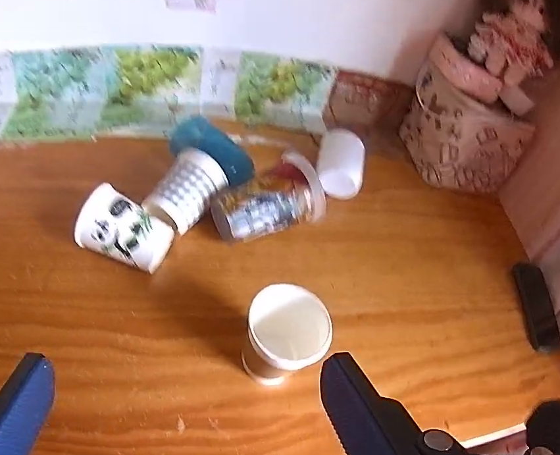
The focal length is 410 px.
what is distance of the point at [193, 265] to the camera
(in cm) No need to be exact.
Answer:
approx. 43 centimetres
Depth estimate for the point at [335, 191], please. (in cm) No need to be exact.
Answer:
approx. 55 centimetres
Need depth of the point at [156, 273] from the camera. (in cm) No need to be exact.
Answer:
approx. 41 centimetres
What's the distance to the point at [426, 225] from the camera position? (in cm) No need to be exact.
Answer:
approx. 58 centimetres
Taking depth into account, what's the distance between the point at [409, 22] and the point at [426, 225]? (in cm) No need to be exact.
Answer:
approx. 32 centimetres
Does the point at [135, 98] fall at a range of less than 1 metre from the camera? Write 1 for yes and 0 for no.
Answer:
1
